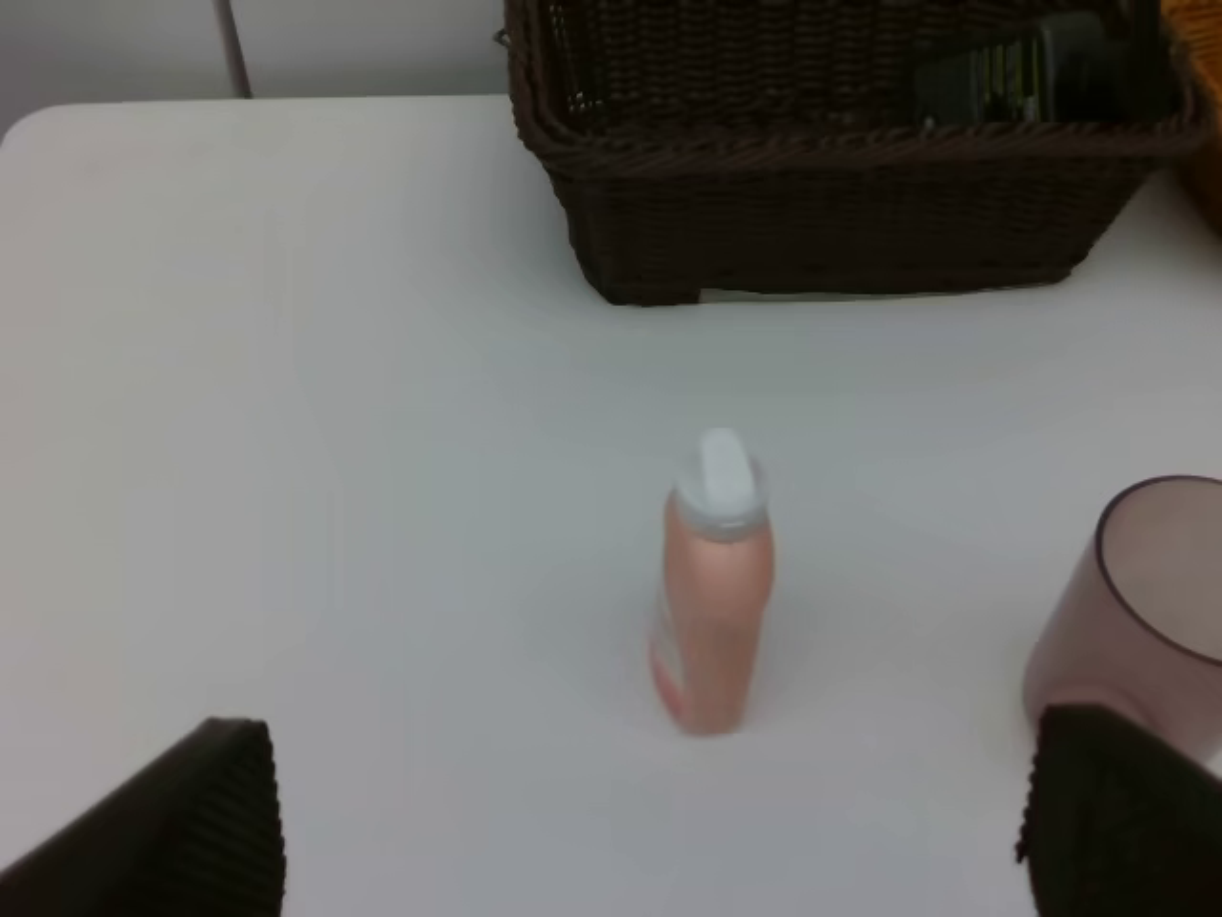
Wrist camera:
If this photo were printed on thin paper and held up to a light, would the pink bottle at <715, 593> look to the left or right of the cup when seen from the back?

Right.

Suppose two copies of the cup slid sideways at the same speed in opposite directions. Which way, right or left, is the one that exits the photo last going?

Left.

